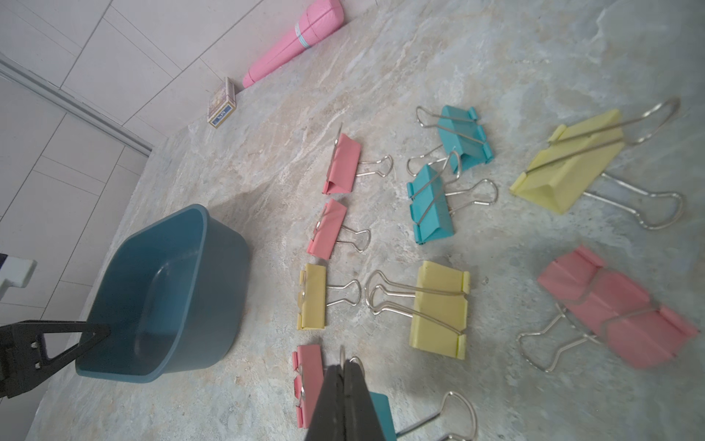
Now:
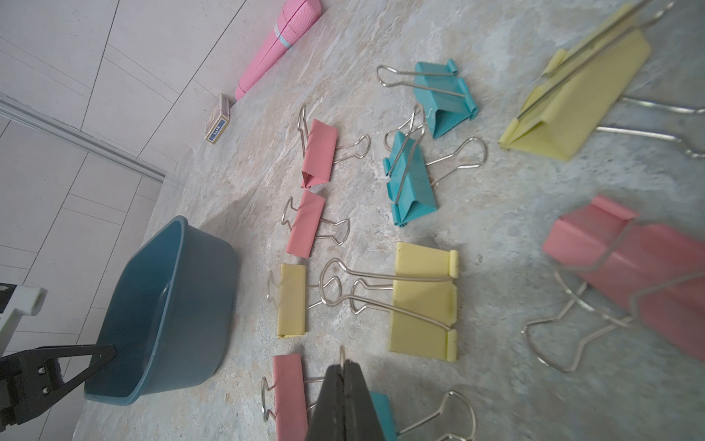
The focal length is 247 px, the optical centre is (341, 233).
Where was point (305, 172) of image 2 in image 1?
[331, 182]
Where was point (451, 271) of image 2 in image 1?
[463, 288]
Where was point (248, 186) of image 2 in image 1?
[259, 180]
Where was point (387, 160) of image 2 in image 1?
[411, 185]
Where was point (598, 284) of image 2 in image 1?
[575, 310]
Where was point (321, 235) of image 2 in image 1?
[341, 240]
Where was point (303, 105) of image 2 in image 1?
[323, 112]
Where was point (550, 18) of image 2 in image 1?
[555, 94]
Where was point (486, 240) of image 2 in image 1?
[492, 266]
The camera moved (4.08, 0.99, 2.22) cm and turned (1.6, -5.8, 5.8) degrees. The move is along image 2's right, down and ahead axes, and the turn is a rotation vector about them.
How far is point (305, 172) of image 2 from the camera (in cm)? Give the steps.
In image 1: (331, 182)
Lens distortion: small
With the camera's turn undone = (331, 182) rotated by (-1.6, 5.8, -5.8) degrees = (351, 189)
Shift in x = 351 - 305 = 46 px
Pixels from centre = 351 - 341 = 10 px
Depth = (focal length × move right - pixels from centre × move ahead) / shift = (247 × 4.08 - 10 × 2.22) / 46 = (1007.76 - 22.2) / 46 = 985.56 / 46 = 21.4 cm
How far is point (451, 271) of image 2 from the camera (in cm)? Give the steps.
In image 1: (463, 288)
Lens distortion: small
With the camera's turn undone = (463, 288) rotated by (-1.6, 5.8, -5.8) degrees = (502, 284)
Shift in x = 502 - 451 = 51 px
Pixels from centre = 502 - 341 = 161 px
Depth = (focal length × move right - pixels from centre × move ahead) / shift = (247 × 4.08 - 161 × 2.22) / 51 = (1007.76 - 357.42) / 51 = 650.34 / 51 = 12.8 cm
